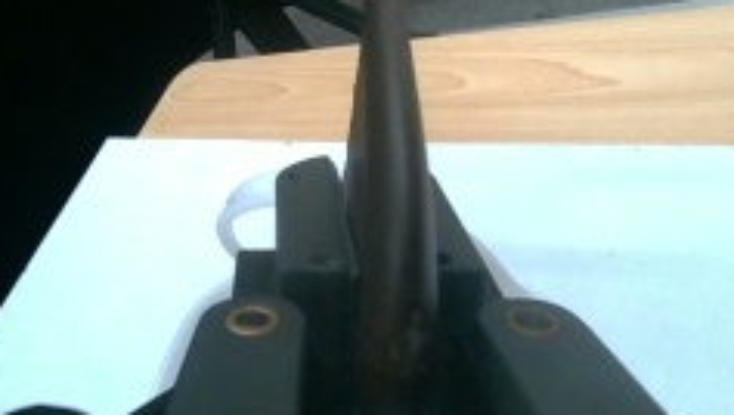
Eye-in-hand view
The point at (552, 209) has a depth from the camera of 29.9 centimetres.
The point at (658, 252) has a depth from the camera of 26.8 centimetres.
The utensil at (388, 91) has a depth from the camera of 8.4 centimetres.
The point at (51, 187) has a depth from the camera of 120.9 centimetres.
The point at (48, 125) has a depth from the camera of 119.7 centimetres.
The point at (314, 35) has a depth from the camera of 158.2 centimetres.
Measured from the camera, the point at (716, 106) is 31.5 centimetres away.
